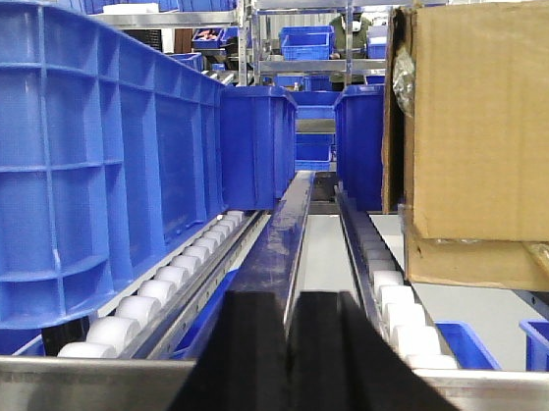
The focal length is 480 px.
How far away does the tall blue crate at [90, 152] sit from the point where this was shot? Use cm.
27.2 centimetres.
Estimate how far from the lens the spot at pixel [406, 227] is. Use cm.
34.3 centimetres.
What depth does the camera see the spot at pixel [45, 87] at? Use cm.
23.9 centimetres.
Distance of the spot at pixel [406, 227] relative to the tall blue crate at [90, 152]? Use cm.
21.3 centimetres.
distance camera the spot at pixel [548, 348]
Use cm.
90.8 centimetres.
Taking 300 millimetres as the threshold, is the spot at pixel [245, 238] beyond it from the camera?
Yes.
